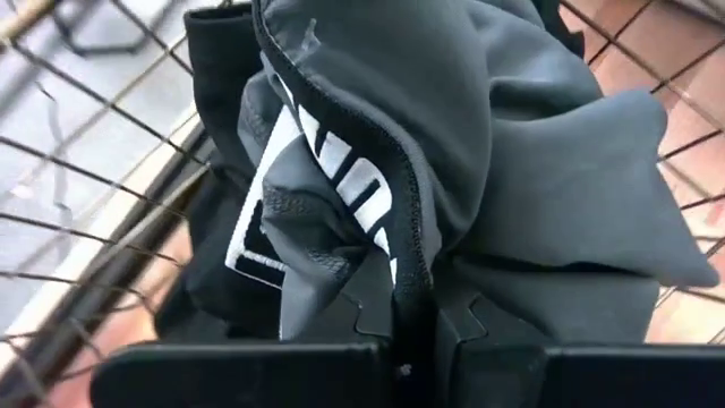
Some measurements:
The distance from the camera to pixel column 616, row 264 exceeds that to pixel column 210, row 351 by 6.8 cm.
Measured in 3D, the distance from pixel column 503, row 213 to pixel column 90, row 238 is 22.1 cm.
Pixel column 576, row 154 appears at a camera distance of 10.7 cm.
The distance from the camera to pixel column 452, row 132 is 9.6 cm.
In the real scene, pixel column 452, row 132 and pixel column 576, row 154 are separated by 4.1 cm, point to point.
From where the picture was taken, pixel column 503, row 213 is about 10.5 cm away.
